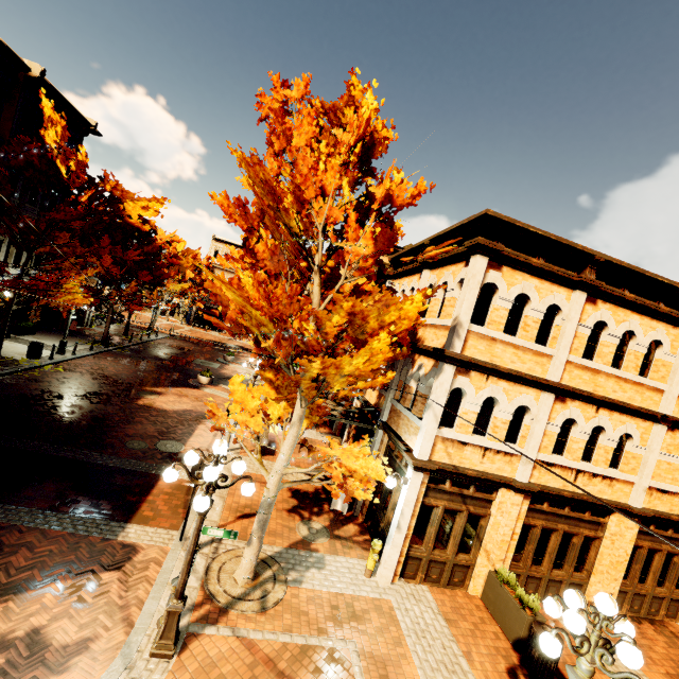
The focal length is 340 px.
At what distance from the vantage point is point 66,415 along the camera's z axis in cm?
1309

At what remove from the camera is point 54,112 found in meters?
14.1

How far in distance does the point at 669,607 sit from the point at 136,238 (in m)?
32.9

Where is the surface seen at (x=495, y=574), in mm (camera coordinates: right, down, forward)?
(4159, 6246, 9023)

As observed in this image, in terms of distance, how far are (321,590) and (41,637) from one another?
518 cm

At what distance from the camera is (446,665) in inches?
273

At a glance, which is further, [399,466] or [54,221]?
[54,221]

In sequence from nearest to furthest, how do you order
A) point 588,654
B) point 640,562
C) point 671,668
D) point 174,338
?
point 588,654 < point 671,668 < point 640,562 < point 174,338

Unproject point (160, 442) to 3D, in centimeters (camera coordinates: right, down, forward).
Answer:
(-687, 397, 1304)

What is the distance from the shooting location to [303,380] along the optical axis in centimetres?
664

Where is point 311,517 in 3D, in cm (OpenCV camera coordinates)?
(-89, 566, 1080)

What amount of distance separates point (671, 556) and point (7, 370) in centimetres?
2647

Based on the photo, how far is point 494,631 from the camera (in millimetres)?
8258

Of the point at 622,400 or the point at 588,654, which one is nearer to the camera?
the point at 588,654

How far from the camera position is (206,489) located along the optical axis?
5.05m

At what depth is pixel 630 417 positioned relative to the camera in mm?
9734

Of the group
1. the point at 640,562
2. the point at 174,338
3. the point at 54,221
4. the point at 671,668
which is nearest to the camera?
the point at 671,668

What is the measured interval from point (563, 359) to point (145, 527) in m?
11.6

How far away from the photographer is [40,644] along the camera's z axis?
5414 mm

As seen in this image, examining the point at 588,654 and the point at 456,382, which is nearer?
the point at 588,654

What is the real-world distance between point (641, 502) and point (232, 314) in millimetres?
12545

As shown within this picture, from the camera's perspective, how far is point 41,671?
16.7ft

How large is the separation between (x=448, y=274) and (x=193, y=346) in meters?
31.8
